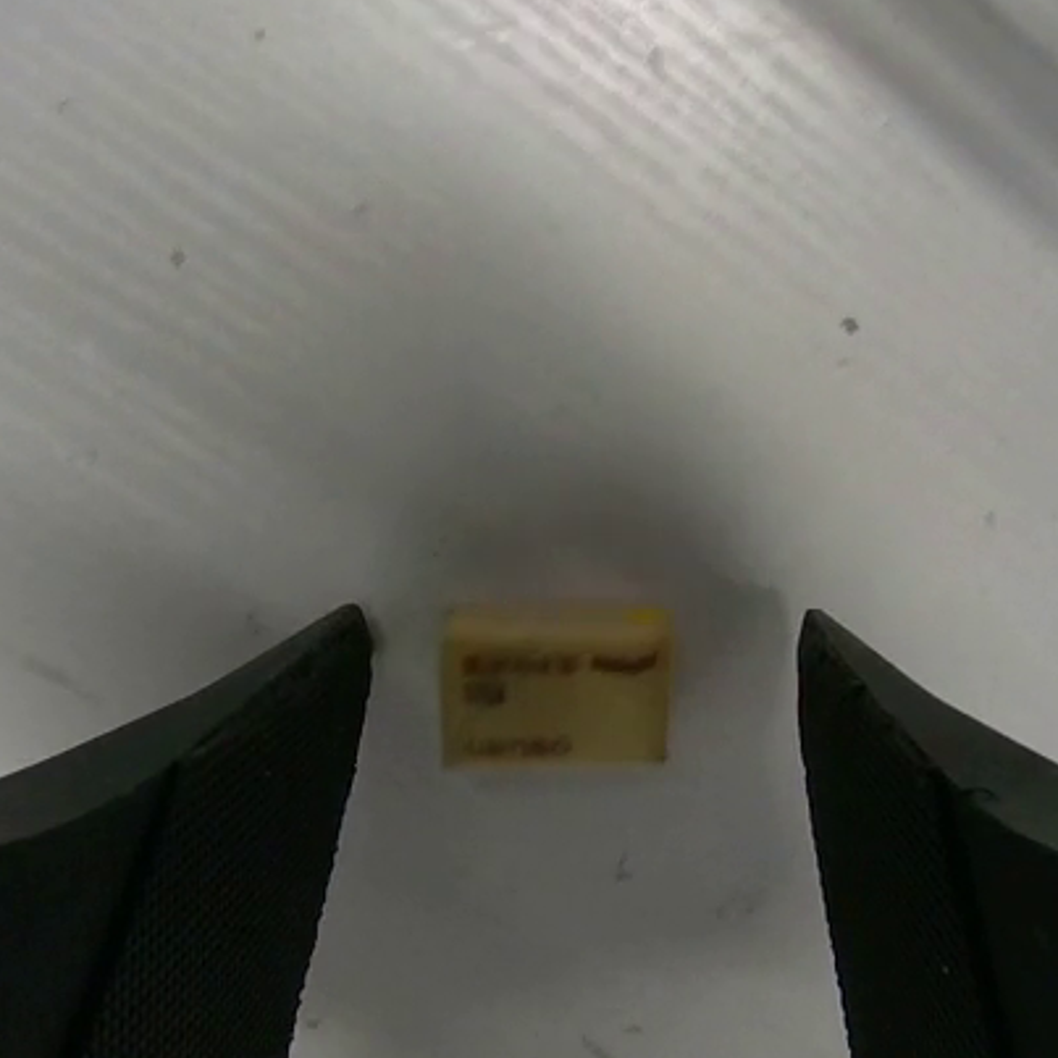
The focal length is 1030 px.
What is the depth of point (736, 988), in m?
0.178
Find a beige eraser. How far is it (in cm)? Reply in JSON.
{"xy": [550, 686], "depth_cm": 14.3}
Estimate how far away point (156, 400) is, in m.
0.137
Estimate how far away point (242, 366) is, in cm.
13.7
